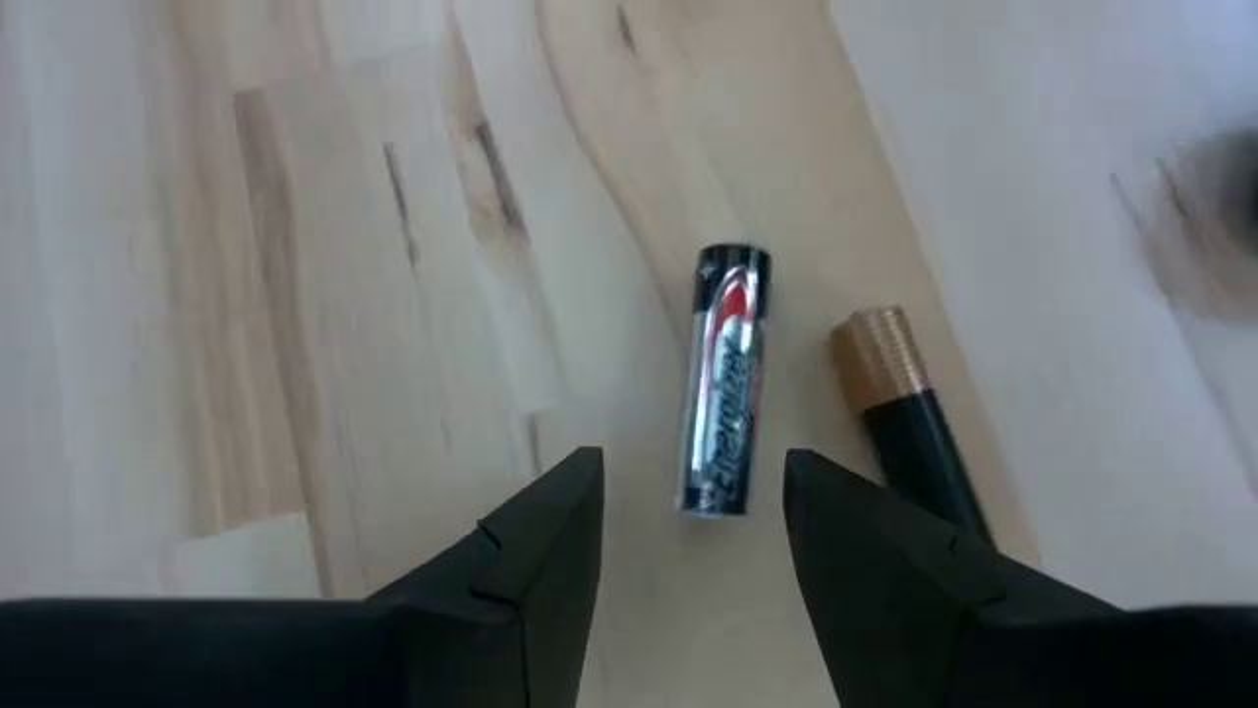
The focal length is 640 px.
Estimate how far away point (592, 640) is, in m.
0.116
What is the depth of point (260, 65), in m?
0.138
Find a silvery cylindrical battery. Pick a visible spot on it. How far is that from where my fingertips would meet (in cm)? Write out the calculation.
Where the fingertips would meet: pixel (694, 472), depth ≈ 11.0 cm
Silvery cylindrical battery: pixel (732, 276), depth ≈ 11.6 cm
Ahead = object depth - fingertip depth = 11.6 - 11.0 = 0.6 cm
Right of the fingertips ≈ 0.8 cm
Down from the fingertips ≈ -3.4 cm
Distance = √(ahead² + right² + down²) = √(0.6² + 0.8² + (-3.4)²) = 3.5 cm
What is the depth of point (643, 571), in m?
0.118
